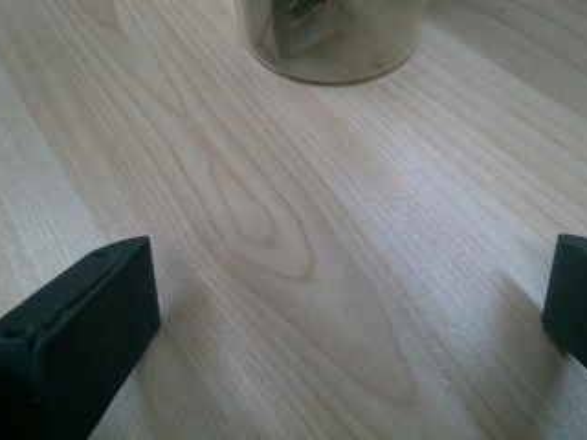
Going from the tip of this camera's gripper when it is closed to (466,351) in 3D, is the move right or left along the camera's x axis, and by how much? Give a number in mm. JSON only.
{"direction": "right", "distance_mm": 27}

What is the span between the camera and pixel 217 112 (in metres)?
0.13

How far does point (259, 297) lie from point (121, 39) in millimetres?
109

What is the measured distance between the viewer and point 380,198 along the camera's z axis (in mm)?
110

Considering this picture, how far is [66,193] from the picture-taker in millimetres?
116

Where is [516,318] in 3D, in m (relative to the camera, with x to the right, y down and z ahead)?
(0.054, 0.024, 0.094)

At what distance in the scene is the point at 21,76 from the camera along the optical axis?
0.14 metres

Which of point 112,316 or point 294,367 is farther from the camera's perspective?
point 294,367

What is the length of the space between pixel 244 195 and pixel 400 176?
0.147 ft

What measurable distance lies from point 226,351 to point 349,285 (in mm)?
33

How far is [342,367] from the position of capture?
0.09 m

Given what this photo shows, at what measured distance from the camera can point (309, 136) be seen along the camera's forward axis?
121 mm

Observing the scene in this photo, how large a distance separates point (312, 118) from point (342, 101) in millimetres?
12

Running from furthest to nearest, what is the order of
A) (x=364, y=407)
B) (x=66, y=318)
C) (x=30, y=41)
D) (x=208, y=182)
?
(x=30, y=41), (x=208, y=182), (x=364, y=407), (x=66, y=318)

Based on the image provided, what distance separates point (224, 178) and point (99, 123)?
0.05 meters

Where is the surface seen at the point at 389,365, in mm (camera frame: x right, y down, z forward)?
(22, 34, 91)

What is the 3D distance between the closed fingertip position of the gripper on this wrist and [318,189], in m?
0.02

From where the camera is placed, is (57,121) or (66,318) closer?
(66,318)

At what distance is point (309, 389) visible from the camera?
0.09 meters

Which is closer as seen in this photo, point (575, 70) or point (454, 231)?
point (454, 231)

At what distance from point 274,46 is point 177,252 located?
0.233 ft

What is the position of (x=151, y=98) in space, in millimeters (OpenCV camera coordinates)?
(-46, -40, 131)

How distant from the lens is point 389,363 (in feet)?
0.30

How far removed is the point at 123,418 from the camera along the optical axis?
0.09 metres

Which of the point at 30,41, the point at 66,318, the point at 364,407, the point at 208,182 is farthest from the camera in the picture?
the point at 30,41

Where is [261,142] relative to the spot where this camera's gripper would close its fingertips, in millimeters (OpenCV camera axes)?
(-23, -30, 9)

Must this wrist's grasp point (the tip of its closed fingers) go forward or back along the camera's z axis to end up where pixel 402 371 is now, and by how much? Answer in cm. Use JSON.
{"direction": "back", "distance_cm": 2.2}
